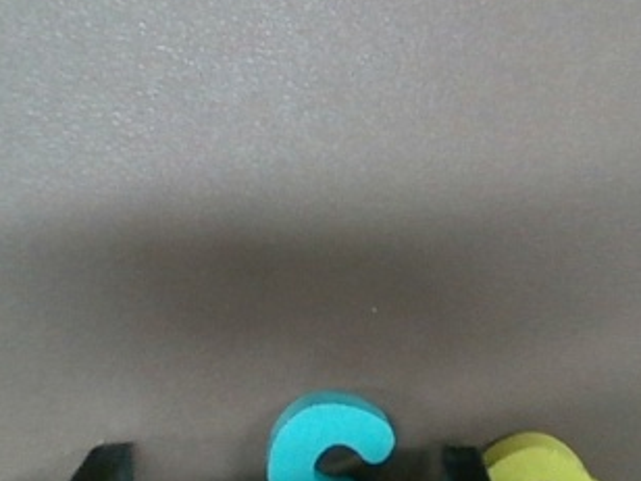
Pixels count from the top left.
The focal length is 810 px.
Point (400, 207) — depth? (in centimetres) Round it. 16cm.
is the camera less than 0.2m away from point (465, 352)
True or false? True.
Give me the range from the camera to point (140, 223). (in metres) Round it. 0.15m.
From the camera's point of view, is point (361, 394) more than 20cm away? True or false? False.
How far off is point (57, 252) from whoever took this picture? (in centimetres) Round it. 15cm.
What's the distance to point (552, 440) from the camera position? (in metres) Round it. 0.16m.
